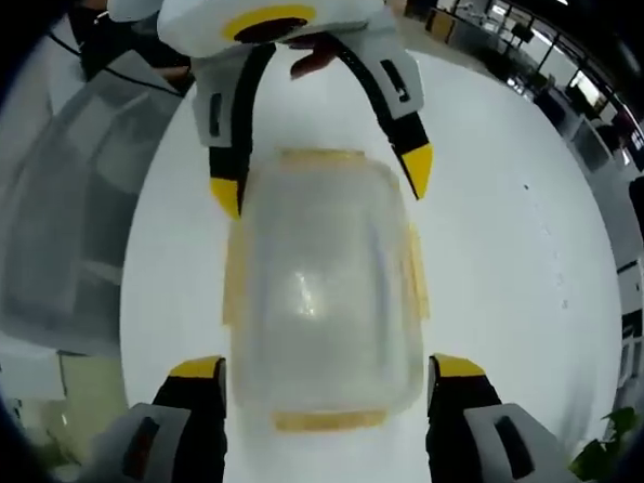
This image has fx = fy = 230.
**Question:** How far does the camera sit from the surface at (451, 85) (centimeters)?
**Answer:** 38.1

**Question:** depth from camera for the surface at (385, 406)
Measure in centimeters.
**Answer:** 15.6

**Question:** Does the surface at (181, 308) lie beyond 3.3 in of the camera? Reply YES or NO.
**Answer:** YES.

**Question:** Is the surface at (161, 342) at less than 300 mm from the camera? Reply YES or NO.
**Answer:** YES.

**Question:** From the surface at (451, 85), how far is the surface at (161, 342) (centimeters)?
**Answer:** 68.7

